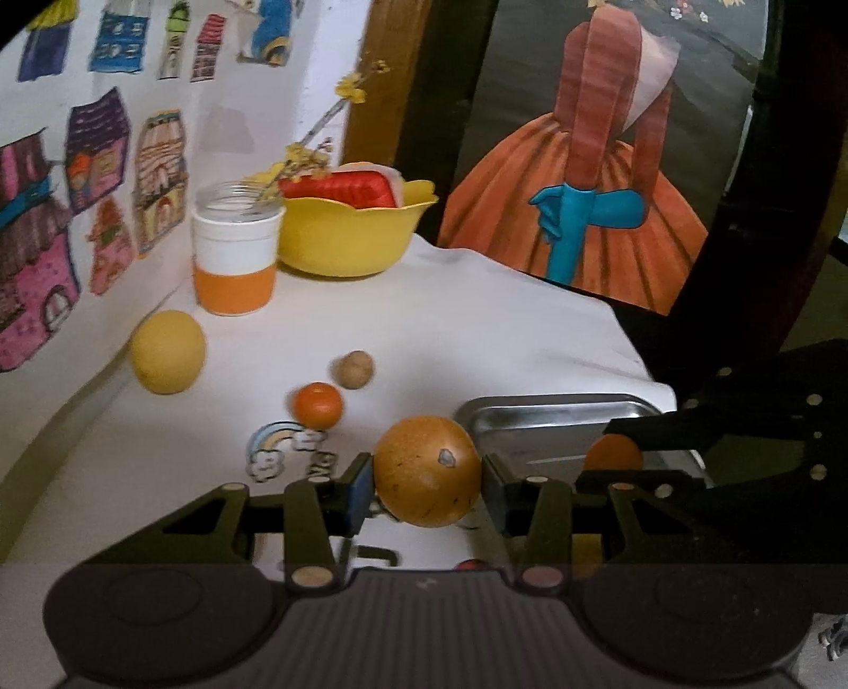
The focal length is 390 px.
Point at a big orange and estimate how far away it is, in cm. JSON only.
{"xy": [426, 471], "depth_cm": 14.4}
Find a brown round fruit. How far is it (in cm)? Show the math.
Location: (353, 369)
Opposite edges: (346, 354), (362, 388)
Apparent size = sqrt((362 - 346)^2 + (388 - 354)^2) = 38 px
Real size: about 2.7 cm
Depth = focal length * real size / apparent size = 390 * 2.7 / 38 = 27.7 cm
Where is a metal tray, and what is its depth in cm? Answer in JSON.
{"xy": [557, 418], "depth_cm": 30.3}
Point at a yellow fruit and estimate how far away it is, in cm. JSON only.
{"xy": [168, 359], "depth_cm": 21.8}
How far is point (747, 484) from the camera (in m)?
0.095
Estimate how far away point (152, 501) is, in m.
0.173
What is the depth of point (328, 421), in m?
0.246
